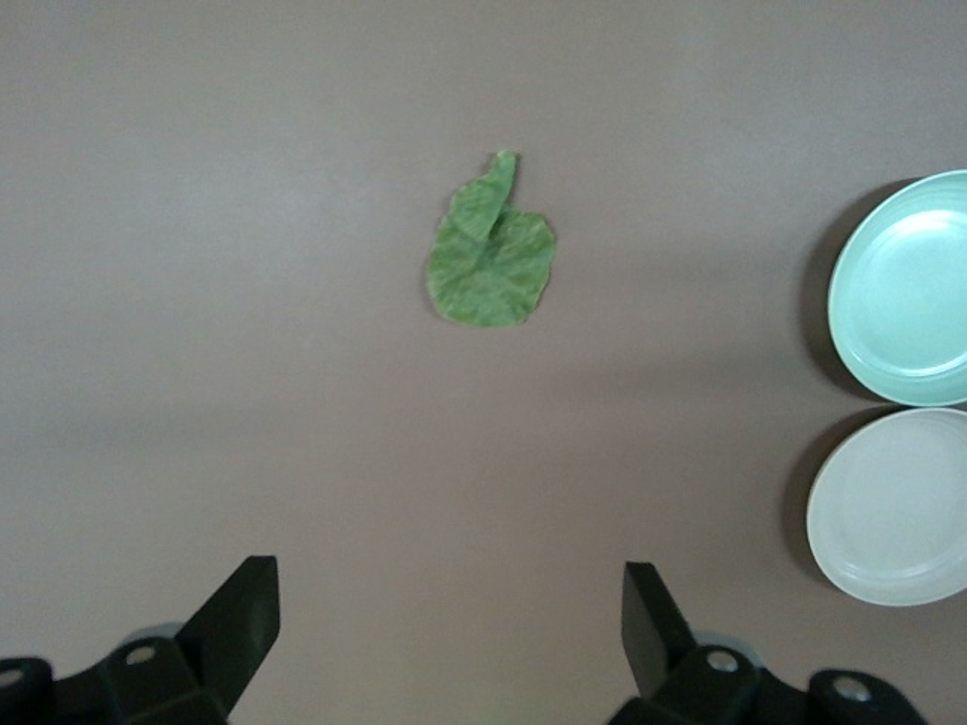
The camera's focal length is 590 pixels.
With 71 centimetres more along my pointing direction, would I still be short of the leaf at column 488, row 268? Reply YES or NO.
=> NO
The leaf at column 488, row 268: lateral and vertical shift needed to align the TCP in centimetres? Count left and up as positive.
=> (-1.0, 11.9)
